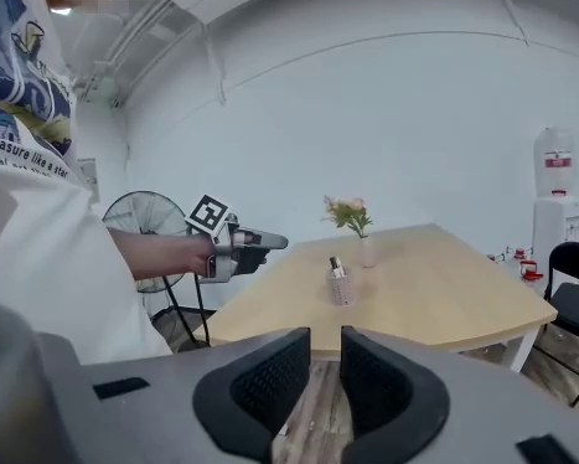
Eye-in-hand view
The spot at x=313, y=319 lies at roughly 49.2cm from the camera.
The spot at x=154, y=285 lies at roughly 142.8cm from the camera.
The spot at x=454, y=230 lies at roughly 97.8cm from the camera.
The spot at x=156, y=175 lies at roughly 191.5cm from the camera.
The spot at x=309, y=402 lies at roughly 84.6cm from the camera.
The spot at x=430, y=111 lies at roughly 88.1cm from the camera.
